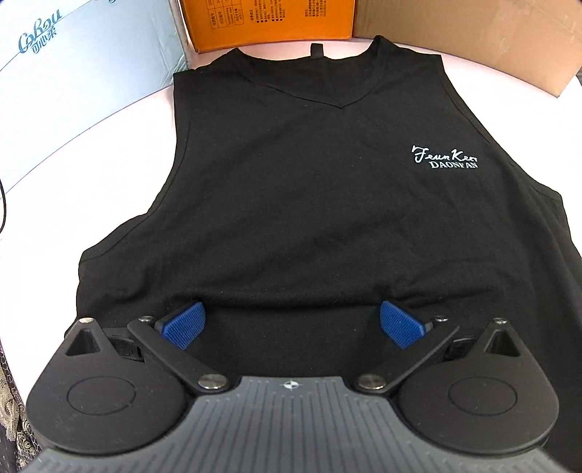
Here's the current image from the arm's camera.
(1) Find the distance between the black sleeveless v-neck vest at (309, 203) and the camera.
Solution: Depth: 16.7 centimeters.
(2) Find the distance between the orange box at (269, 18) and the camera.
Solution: Depth: 25.0 centimeters.
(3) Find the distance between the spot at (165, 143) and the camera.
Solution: Depth: 21.0 centimeters.
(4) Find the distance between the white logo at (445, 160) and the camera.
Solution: Depth: 18.0 centimeters.
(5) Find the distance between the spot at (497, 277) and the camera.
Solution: Depth: 14.0 centimeters.
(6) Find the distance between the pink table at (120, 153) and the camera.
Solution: Depth: 21.2 centimeters.
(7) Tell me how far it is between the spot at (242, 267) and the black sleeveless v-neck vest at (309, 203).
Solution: They're about 5.7 centimeters apart.
